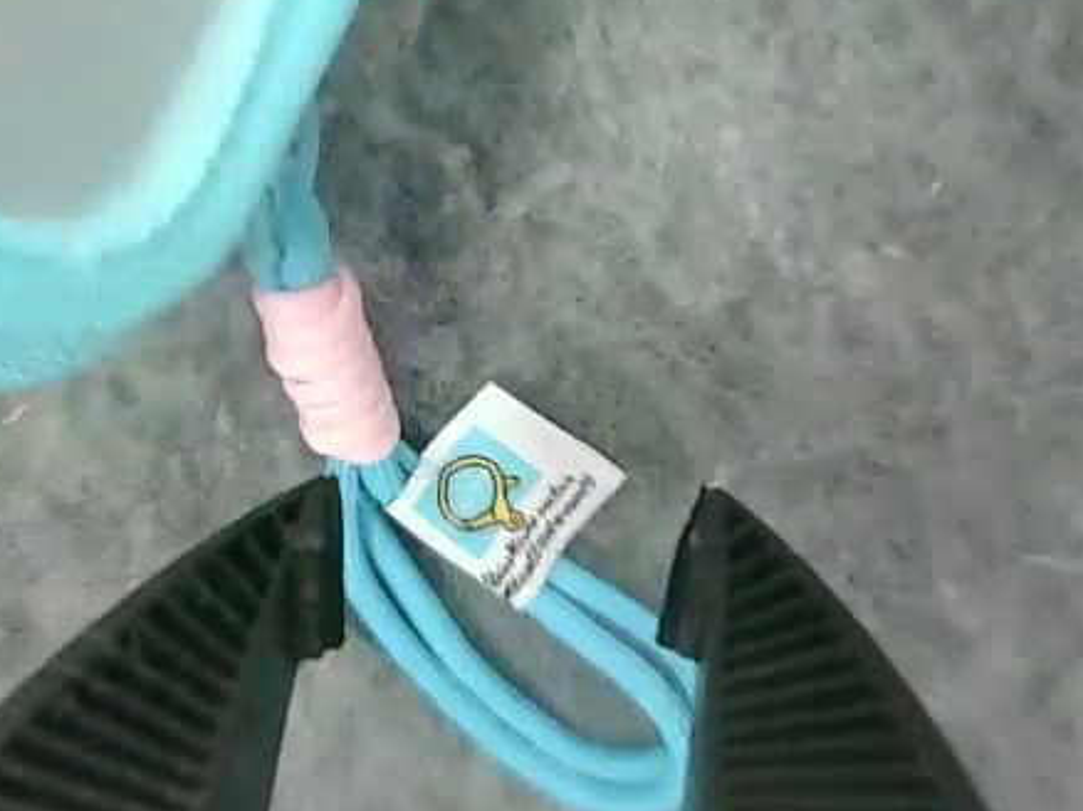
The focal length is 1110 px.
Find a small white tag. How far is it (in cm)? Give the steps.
Position in the image: (503, 490)
Edges: (452, 561), (553, 426)
Size in pixels = √((553 - 452)² + (561 - 426)²) = 169 px
Actual size ≈ 2.8 cm
Depth = focal length × actual size / size in pixels = 1110 × 2.8 / 169 = 18.4 cm
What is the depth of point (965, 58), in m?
0.188
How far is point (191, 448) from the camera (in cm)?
18.6
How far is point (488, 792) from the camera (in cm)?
19.8
